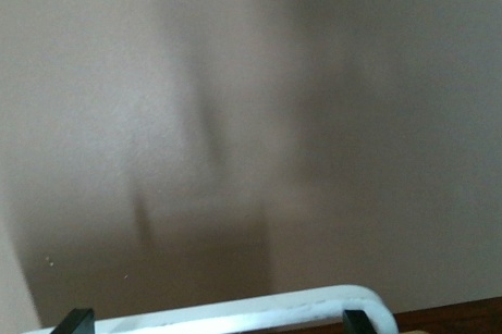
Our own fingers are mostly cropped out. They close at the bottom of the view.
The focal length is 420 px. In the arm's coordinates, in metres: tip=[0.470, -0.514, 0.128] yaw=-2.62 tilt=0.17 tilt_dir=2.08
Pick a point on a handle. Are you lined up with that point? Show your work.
Handle: at (221, 316)
Going straight down, the gripper lands at: (219, 320)
Offset right in the picture ≈ 0.001 m
Offset up in the picture ≈ 0.004 m
Picture right, in the arm's axes = (cos(yaw), sin(yaw)) = (cos(-2.62), sin(-2.62)) = (-0.867, -0.498)
Picture up, in the arm's axes = (-sin(yaw), cos(yaw)) = (0.498, -0.867)
Move = offset right * picture right + offset up * picture up = 0.001 * (-0.867, -0.498) + 0.004 * (0.498, -0.867) = (0.001, -0.004) m
New position = tip + move = (0.470, -0.514) + (0.001, -0.004) = (0.471, -0.518) m
Distance to move = sqrt(0.001^2 + (-0.004)^2) = 0.004 m
Lined up (within 0.02 m)? 0.004 < 0.02, so yes
